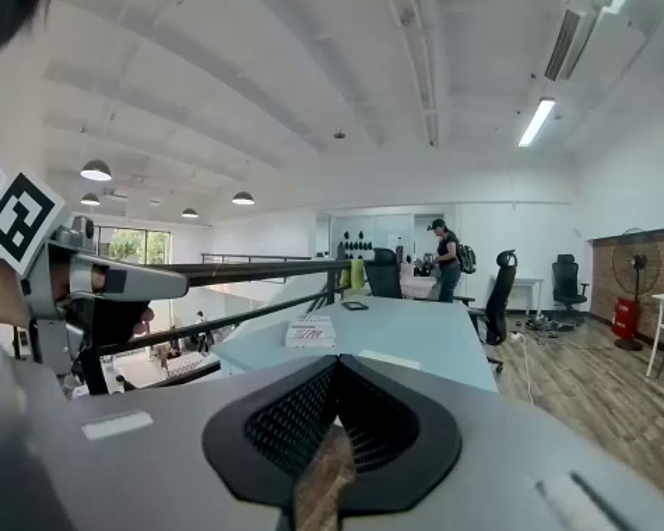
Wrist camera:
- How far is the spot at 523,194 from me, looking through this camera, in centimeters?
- Estimated at 287.3 cm.
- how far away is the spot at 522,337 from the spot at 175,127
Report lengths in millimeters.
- It comes to 6684 mm.
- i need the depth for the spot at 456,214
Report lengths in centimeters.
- It's roughly 354.0 cm from the lens.
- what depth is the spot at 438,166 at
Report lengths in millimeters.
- 3590 mm, roughly.
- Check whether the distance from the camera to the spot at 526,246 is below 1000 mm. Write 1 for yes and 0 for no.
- 0
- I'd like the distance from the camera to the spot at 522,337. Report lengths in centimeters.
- Somewhere near 215.8 cm.
